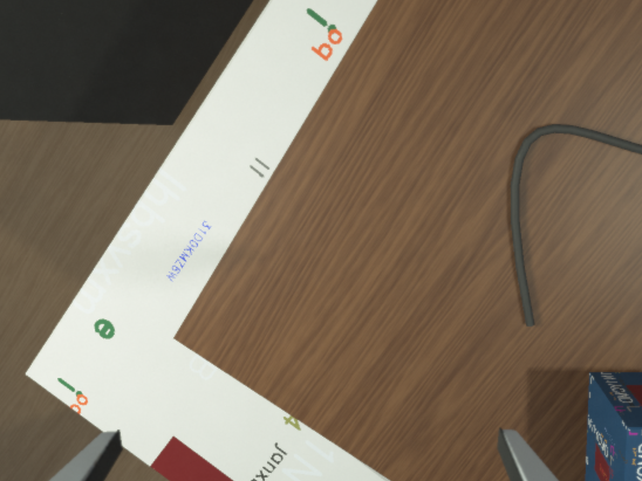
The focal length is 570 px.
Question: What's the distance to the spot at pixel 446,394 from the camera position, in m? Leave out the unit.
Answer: 0.335

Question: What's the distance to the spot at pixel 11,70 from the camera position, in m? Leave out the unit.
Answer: 0.660

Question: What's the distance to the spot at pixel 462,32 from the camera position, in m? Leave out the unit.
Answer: 0.296

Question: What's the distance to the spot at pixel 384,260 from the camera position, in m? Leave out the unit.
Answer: 0.326

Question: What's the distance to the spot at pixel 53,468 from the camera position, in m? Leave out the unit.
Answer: 1.361

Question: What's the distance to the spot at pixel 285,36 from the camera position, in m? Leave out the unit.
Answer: 0.314

